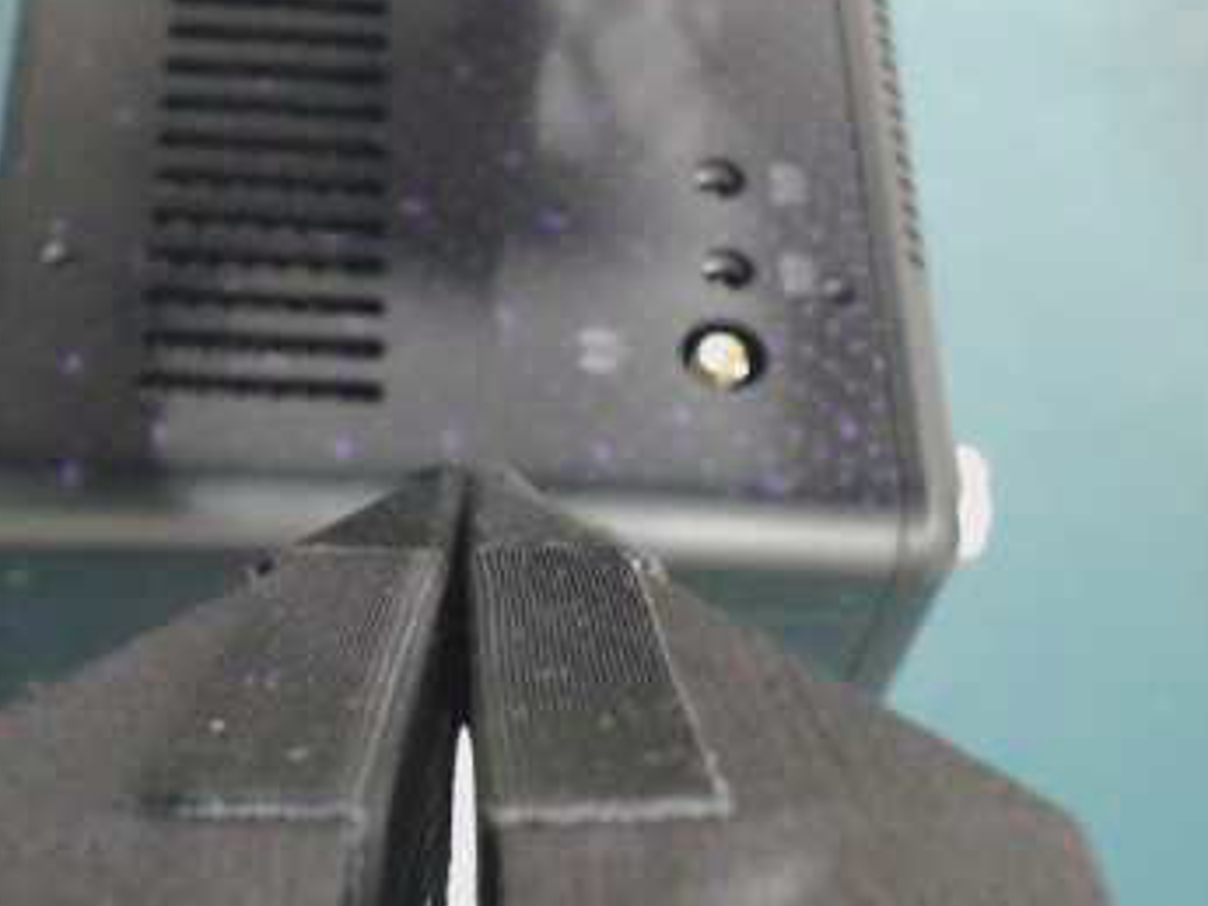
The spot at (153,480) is 18 centimetres above the tabletop.
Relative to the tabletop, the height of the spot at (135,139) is 19 centimetres.
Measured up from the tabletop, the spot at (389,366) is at 19 centimetres.
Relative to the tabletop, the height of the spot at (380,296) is 19 centimetres.
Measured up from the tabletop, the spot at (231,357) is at 18 centimetres.
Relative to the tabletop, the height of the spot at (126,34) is 19 centimetres.
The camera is 40 centimetres above the tabletop.
